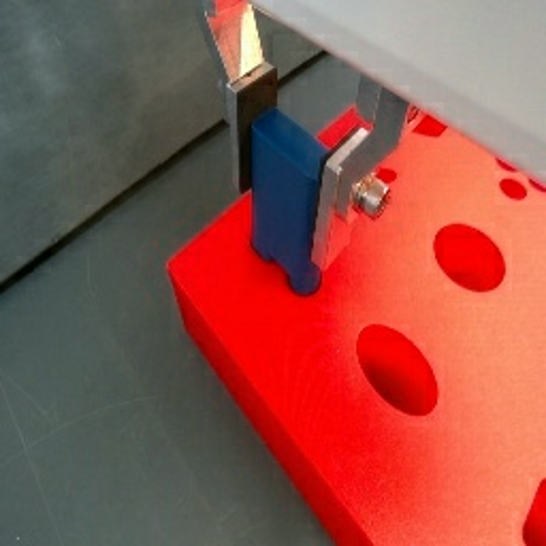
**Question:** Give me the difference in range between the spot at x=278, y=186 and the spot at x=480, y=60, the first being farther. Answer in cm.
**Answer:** 8 centimetres

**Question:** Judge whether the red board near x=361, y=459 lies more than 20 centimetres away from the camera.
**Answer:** No

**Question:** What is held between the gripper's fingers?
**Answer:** A blue block-like piece

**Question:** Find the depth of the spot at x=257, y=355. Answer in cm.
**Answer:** 15 centimetres

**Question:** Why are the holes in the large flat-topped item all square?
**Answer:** They aren't all square; several of them are round.

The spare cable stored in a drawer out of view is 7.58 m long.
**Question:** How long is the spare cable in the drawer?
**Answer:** The spare cable is 7.58 m long.

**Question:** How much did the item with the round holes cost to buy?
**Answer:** The photo doesn't show what it cost, so I can't tell.

